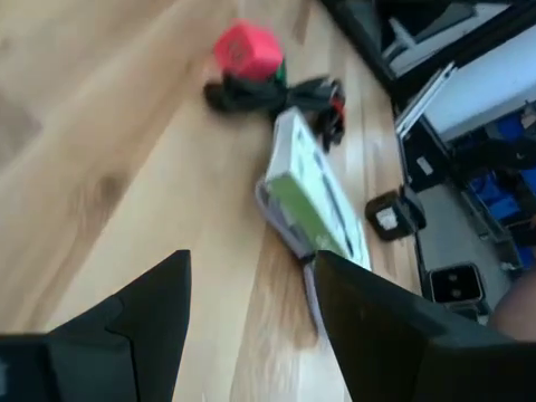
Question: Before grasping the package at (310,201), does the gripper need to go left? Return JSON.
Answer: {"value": false}

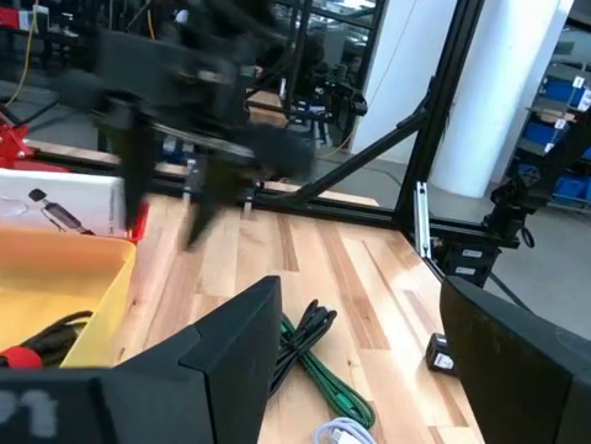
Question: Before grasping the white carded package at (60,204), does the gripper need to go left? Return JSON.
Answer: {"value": true}

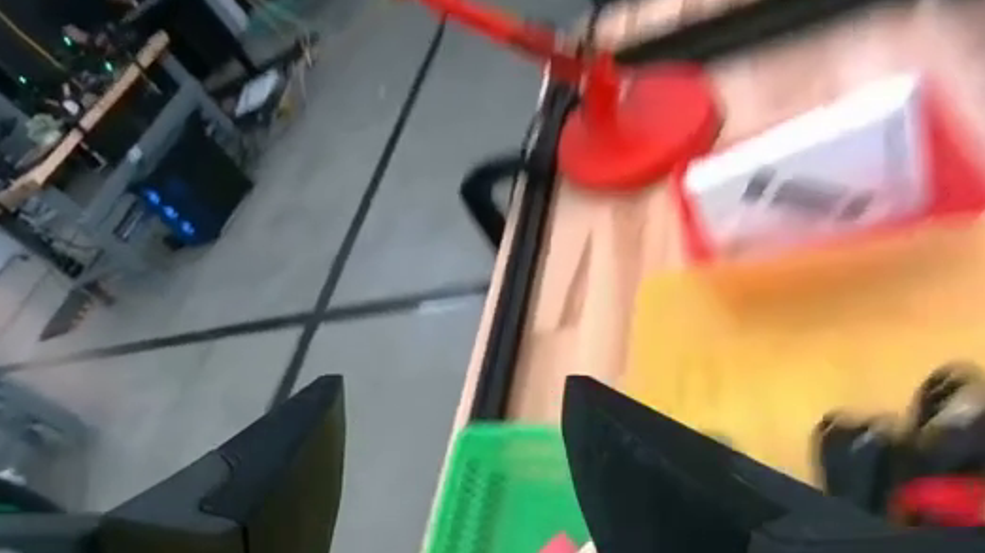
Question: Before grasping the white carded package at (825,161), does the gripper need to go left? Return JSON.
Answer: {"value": false}

